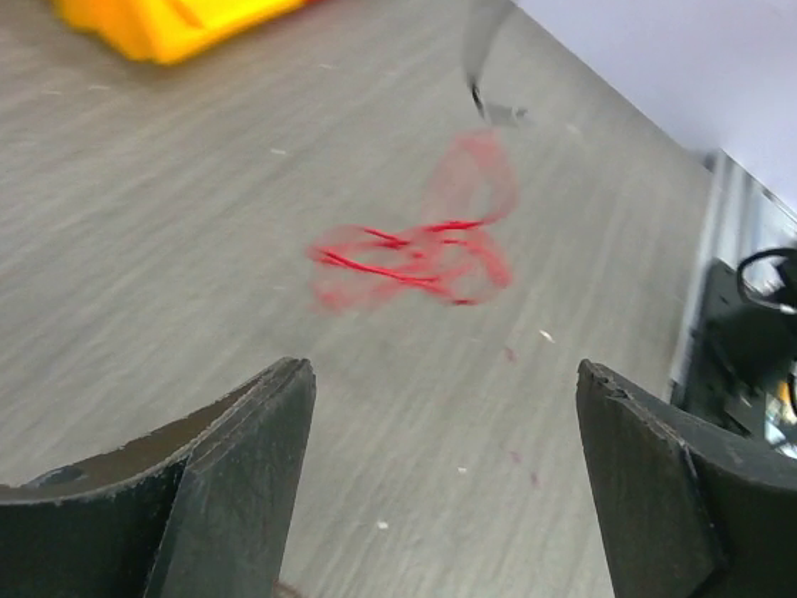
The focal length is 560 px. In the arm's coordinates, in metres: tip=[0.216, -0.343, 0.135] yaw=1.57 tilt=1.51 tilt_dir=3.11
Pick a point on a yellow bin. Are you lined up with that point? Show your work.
Yellow bin: pixel (160, 12)
Where the gripper would land if lowered vertically: (322, 497)
Error right in the picture ~ -0.123 m
Error up in the picture ~ 0.199 m
Picture right, in the arm's axes = (cos(yaw), sin(yaw)) = (cos(1.57), sin(1.57)) = (0.001, 1.000)
Picture up, in the arm's axes = (-sin(yaw), cos(yaw)) = (-1.000, 0.001)
Move = error right * picture right + error up * picture up = -0.123 * (0.001, 1.000) + 0.199 * (-1.000, 0.001) = (-0.199, -0.123) m
Goal = tip + move = (0.216, -0.343) + (-0.199, -0.123) = (0.017, -0.466) m
Distance to move = sqrt((-0.199)**2 + (-0.123)**2) = 0.234 m
Lined up (within 0.02 m)? 0.234 >= 0.02, so no
